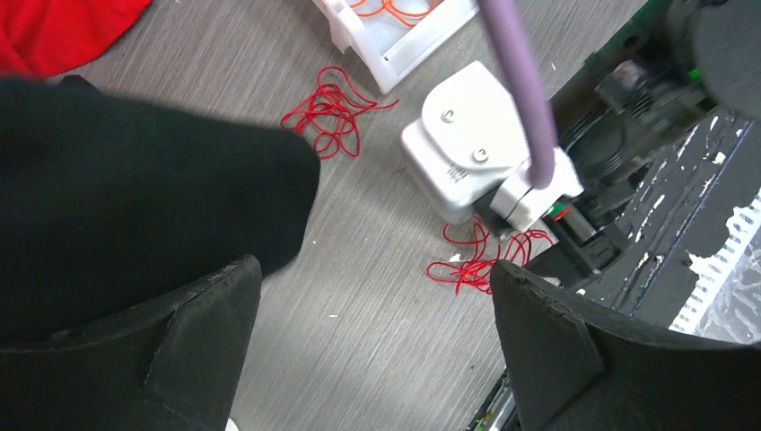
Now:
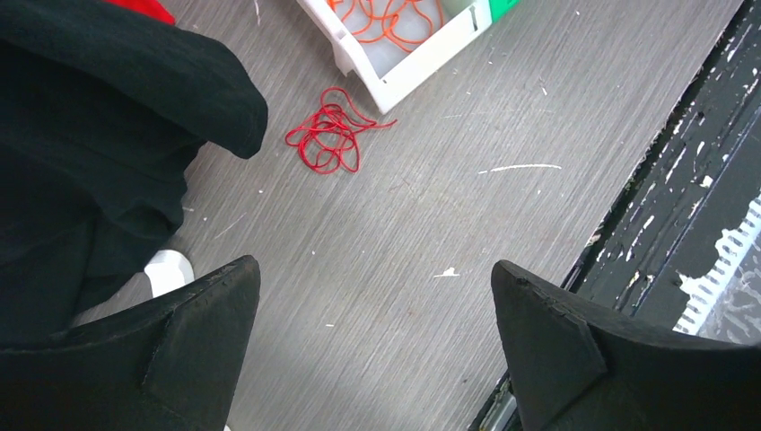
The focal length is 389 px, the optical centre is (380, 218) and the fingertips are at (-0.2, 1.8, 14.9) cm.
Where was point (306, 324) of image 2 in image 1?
[309, 315]
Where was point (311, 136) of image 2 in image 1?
[308, 119]
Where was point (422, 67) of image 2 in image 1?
[425, 42]
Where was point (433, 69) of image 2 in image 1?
[437, 44]
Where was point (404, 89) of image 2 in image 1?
[406, 66]
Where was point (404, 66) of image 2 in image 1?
[406, 42]
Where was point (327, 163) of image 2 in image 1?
[325, 148]
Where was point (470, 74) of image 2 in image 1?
[475, 48]
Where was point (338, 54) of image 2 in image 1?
[335, 29]
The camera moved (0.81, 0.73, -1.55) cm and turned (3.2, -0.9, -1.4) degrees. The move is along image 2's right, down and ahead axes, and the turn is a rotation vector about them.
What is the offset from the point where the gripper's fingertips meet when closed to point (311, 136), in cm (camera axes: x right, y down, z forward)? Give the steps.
In image 1: (308, 119)
Lens distortion: small
Without the rotation = (308, 119) rotated by (-3.2, 0.9, 1.4) degrees = (317, 140)
Parallax in x = 317 - 311 = 6 px, too small to triangulate
Depth by eye ≈ 35.0 cm
Right of the camera = (x - centre x) · depth / focal length = (311 - 380) · 35.0 / 389 = -6.2 cm
Down from the camera = (y - centre y) · depth / focal length = (136 - 218) · 35.0 / 389 = -7.4 cm
From the fingertips = (right, down, depth) - fingertips = (-6.2, -7.4, 35.0) - (-0.2, 1.8, 14.9) = (-6.0, -9.2, 20.1) cm
Would closing now pinch that exact spot? no
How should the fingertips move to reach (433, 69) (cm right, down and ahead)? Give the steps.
In image 1: (437, 44)
Lens distortion: small
Without the rotation = (437, 44) rotated by (-3.2, 0.9, 1.4) degrees = (446, 71)
Parallax in x = 446 - 433 = 13 px
Pixels from centre = 446 - 380 = 66 px
Depth = (focal length · move right - pixels from centre · move ahead) / parallax = (389 · 0.81 - 66 · (-1.55)) / 13 = (315.09 - (-102.3)) / 13 = 417.39 / 13 = 32.1 cm
Right of the camera = (x - centre x) · depth / focal length = (433 - 380) · 32.1 / 389 = 4.4 cm
Down from the camera = (y - centre y) · depth / focal length = (69 - 218) · 32.1 / 389 = -12.3 cm
From the fingertips = (right, down, depth) - fingertips = (4.4, -12.3, 32.1) - (-0.2, 1.8, 14.9) = (4.6, -14.1, 17.2) cm
Would closing now pinch that exact spot? no
